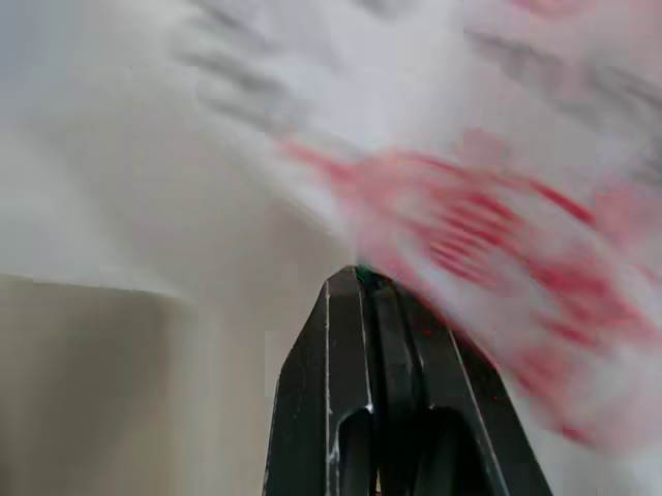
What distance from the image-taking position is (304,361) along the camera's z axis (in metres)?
0.066

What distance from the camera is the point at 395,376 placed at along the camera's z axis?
63 mm

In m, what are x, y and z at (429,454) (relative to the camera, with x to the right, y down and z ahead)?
(0.015, 0.031, 0.060)

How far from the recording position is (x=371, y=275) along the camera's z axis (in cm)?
8.9

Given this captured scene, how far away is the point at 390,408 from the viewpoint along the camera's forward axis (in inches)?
2.40

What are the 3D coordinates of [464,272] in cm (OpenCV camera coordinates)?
(2.8, 0.5, 8.3)

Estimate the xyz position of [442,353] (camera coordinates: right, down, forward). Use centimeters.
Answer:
(1.9, 1.7, 6.6)

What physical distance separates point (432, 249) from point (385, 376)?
33 millimetres

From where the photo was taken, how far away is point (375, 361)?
0.211 feet

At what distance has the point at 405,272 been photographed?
81 millimetres

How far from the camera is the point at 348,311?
0.243ft

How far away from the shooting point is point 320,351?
0.216 ft

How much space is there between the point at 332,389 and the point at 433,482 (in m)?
0.021

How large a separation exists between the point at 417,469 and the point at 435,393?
0.043 feet

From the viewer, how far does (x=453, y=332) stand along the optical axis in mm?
72

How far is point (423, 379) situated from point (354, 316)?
0.055 ft
